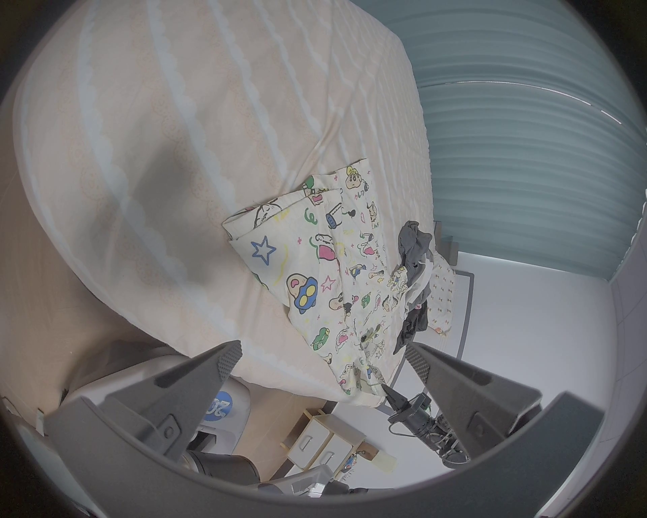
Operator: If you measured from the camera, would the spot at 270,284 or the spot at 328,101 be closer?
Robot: Going with the spot at 270,284.
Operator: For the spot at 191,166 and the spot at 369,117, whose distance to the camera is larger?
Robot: The spot at 369,117 is deeper.
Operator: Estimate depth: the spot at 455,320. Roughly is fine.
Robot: 1.25 m or so.
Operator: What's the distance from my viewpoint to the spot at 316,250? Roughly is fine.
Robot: About 0.21 m.
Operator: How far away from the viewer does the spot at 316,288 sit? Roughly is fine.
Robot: 0.22 m, roughly.
